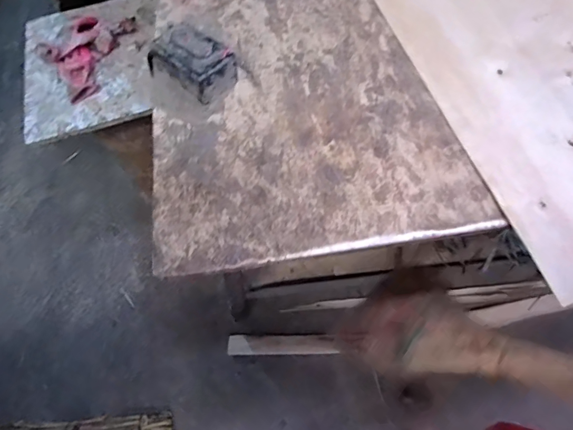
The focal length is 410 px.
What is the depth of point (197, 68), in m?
0.584
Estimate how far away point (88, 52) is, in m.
1.065
